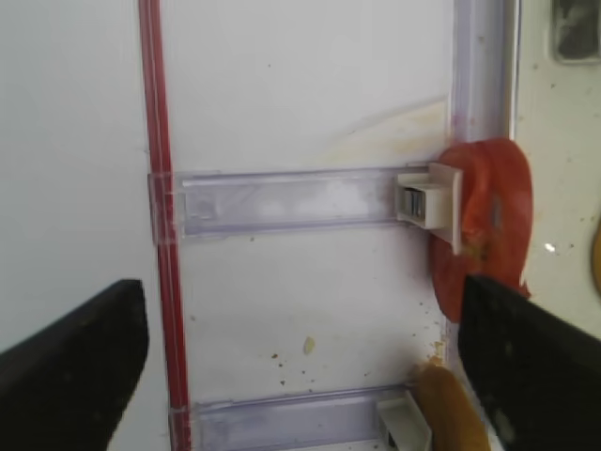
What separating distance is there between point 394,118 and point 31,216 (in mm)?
201

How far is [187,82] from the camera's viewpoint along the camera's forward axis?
241 mm

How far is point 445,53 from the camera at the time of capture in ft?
0.835

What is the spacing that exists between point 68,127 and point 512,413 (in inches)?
9.13

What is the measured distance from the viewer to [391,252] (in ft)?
0.886

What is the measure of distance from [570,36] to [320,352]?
226 millimetres

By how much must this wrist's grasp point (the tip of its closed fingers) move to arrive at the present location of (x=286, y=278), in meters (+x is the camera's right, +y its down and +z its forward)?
(-0.010, 0.015, 0.144)

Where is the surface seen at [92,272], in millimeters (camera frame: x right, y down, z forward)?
(-113, 37, 251)

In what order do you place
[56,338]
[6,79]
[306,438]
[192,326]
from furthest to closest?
[306,438] > [192,326] > [6,79] > [56,338]

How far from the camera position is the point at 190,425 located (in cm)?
27.4

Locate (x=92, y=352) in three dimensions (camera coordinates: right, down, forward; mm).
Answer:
(-38, 27, 85)

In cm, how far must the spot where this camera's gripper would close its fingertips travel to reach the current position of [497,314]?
4.7

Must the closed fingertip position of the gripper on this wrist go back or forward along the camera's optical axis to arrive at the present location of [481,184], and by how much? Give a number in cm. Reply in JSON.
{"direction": "forward", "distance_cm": 8.9}

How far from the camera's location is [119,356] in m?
0.095

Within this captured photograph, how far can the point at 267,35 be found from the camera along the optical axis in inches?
9.53

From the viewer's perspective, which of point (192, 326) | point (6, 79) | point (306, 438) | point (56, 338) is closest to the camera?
point (56, 338)

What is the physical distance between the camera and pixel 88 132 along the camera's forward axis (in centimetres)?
23.9

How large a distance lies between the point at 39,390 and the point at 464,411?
0.206 m

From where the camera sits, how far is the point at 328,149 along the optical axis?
25.6 centimetres

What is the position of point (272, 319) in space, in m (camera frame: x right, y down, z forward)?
(-0.017, 0.068, 0.269)

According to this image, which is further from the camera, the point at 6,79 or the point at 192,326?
the point at 192,326

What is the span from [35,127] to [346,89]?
162mm

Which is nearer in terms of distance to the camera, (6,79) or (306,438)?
(6,79)

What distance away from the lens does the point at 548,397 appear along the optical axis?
0.243 ft

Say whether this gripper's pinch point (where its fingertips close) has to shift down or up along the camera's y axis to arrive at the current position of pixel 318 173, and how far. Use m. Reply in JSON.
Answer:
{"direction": "up", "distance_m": 0.045}

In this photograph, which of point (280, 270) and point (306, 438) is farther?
point (306, 438)

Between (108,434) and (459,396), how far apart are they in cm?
19.0
